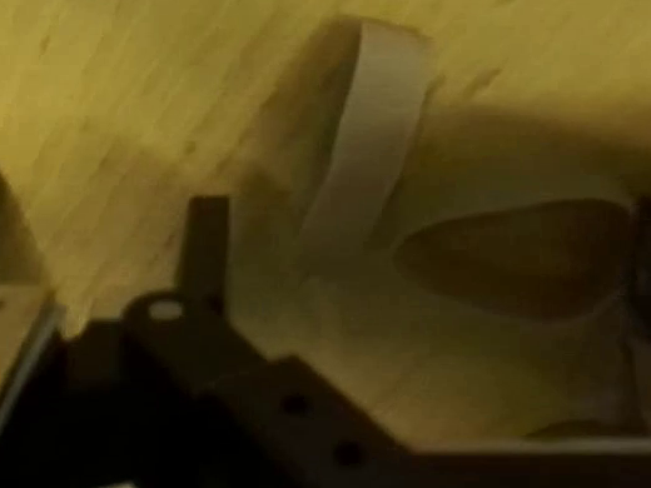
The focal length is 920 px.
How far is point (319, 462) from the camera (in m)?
0.084
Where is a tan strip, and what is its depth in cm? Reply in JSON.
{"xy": [369, 133], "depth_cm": 17.7}
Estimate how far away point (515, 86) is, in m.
0.170
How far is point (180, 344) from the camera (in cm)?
11.1
